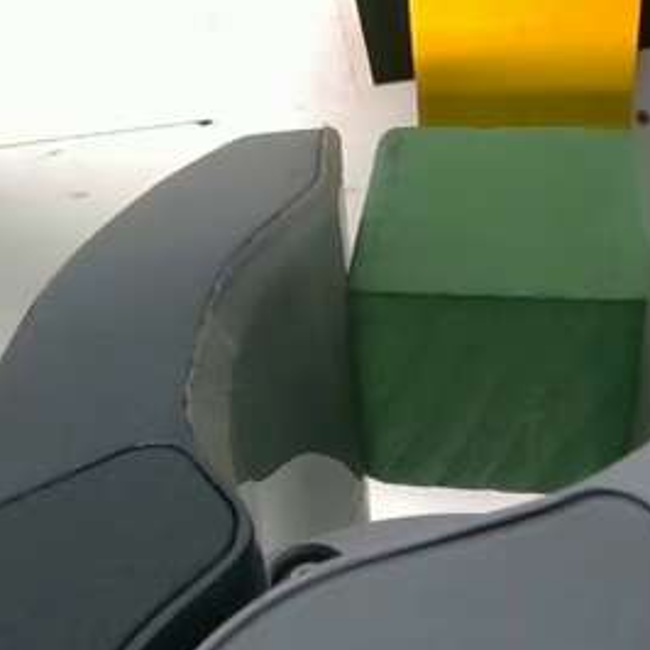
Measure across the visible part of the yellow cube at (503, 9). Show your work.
True span ~ 3.9 cm
Edge pixels: (411, 9), (639, 9)
Apparent span = 639 - 411 = 228 px
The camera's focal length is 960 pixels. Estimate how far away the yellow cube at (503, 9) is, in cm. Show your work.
Distance from the camera = focal length * true span / apparent span = 960 * 3.9 / 228 = 16.4 cm
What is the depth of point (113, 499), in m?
0.07
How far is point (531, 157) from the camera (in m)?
0.14
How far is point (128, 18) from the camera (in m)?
0.27
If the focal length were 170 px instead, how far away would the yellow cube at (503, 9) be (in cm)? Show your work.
Distance from the camera = focal length * true span / apparent span = 170 * 3.9 / 228 = 2.9 cm
